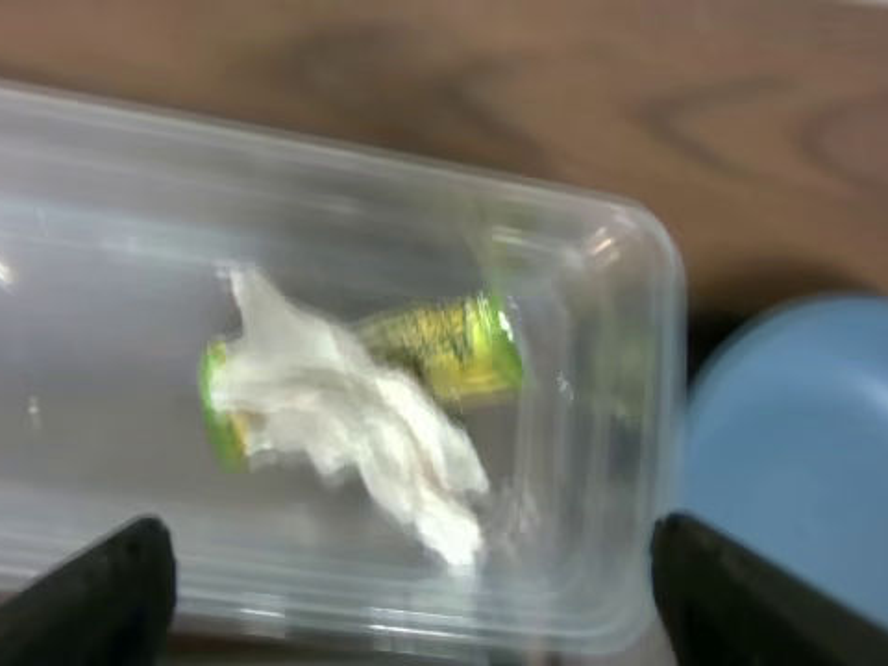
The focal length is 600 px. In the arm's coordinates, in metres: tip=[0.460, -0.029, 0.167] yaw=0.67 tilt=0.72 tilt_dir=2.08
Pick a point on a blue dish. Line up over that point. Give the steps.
Blue dish: at (840, 454)
Where the gripper would land: (350, 512)
Gap right in the picture ≈ 0.238 m
Gap up in the picture ≈ 0.027 m
Picture right, in the arm's axes = (cos(yaw), sin(yaw)) = (cos(0.67), sin(0.67)) = (0.784, 0.621)
Picture up, in the arm's axes = (-sin(yaw), cos(yaw)) = (-0.621, 0.784)
Move = gap right × picture right + gap up × picture up = 0.238 × (0.784, 0.621) + 0.027 × (-0.621, 0.784) = (0.170, 0.169) m
Target = tip + move = (0.460, -0.029) + (0.170, 0.169) = (0.630, 0.140) m
Length of the move = √(0.170² + 0.169²) = 0.240 m
Lined up before moving (within 0.02 m)? 0.240 ≥ 0.02, so no
